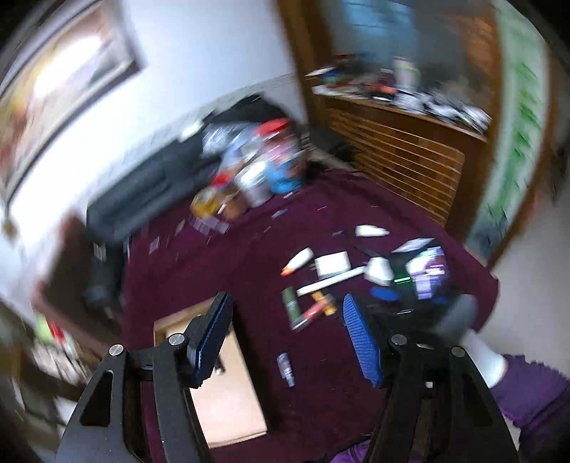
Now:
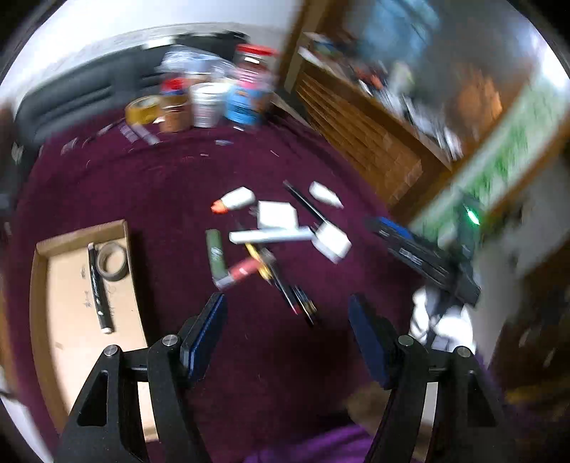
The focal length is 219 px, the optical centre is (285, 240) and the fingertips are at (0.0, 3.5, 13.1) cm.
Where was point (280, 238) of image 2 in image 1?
[337, 280]
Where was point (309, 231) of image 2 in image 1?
[360, 268]
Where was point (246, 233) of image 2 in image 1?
[311, 286]
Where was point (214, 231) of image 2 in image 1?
[287, 289]
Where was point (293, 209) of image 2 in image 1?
[345, 254]
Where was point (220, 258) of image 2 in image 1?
[295, 307]
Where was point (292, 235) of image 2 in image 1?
[347, 275]
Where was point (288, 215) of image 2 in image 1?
[339, 262]
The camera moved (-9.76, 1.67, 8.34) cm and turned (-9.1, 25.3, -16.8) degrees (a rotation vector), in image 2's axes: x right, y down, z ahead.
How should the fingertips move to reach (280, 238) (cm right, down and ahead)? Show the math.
In image 1: (337, 280)
Lens distortion: small
Without the rotation = (337, 280) rotated by (9.1, -25.3, 16.8) degrees = (231, 244)
Disparity in x = 231 - 280 = -49 px
Pixels from centre = 231 - 285 = -54 px
Depth = (focal length * move right - pixels from centre * move ahead) / disparity = (219 * (-9.76) - (-54) * 8.34) / (-49) = (-2137.44 - (-450.36)) / (-49) = -1687.08 / (-49) = 34.4 cm
Right of the camera = (x - centre x) * depth / focal length = (280 - 285) * 34.4 / 219 = -0.8 cm
Down from the camera = (y - centre y) * depth / focal length = (238 - 240) * 34.4 / 219 = -0.3 cm
From the fingertips = (right, down, depth) - fingertips = (-0.8, -0.3, 34.4) - (0.0, 3.5, 13.1) = (-0.8, -3.8, 21.3) cm
Between the fingers? no
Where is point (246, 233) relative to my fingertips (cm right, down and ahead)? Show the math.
In image 1: (311, 286)
Lens distortion: small
Without the rotation = (311, 286) rotated by (9.1, -25.3, 16.8) degrees = (203, 243)
Disparity in x = 203 - 246 = -43 px
Pixels from centre = 203 - 285 = -82 px
Depth = (focal length * move right - pixels from centre * move ahead) / disparity = (219 * (-9.76) - (-82) * 8.34) / (-43) = (-2137.44 - (-683.88)) / (-43) = -1453.56 / (-43) = 33.8 cm
Right of the camera ~ -6.2 cm
Down from the camera ~ -1.0 cm
From the fingertips = (right, down, depth) - fingertips = (-6.2, -1.0, 33.8) - (0.0, 3.5, 13.1) = (-6.2, -4.5, 20.7) cm
Between the fingers? no
